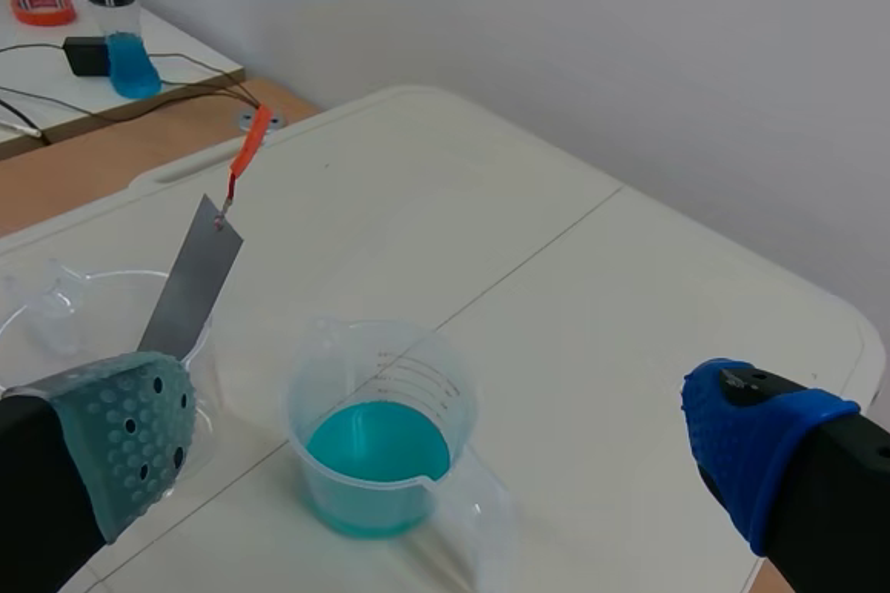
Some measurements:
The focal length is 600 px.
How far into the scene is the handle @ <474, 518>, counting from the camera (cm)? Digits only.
30.6
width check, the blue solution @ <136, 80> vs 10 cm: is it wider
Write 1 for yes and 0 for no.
0
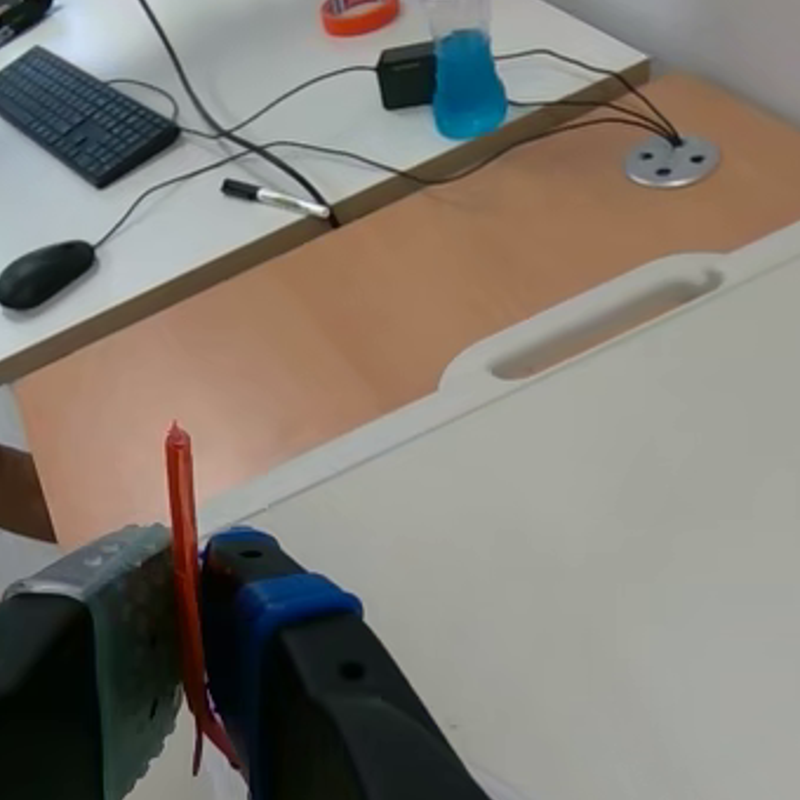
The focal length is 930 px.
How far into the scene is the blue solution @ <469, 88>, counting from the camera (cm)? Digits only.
84.3
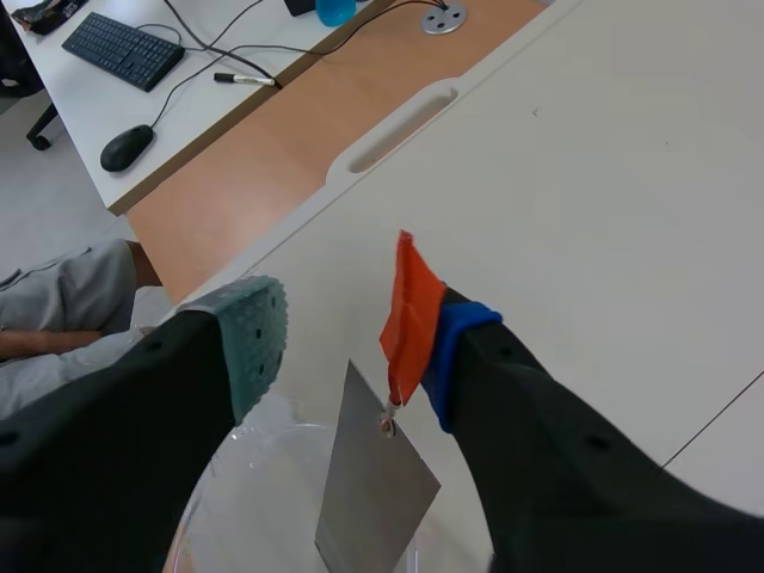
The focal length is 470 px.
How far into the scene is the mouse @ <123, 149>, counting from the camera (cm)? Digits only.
78.5
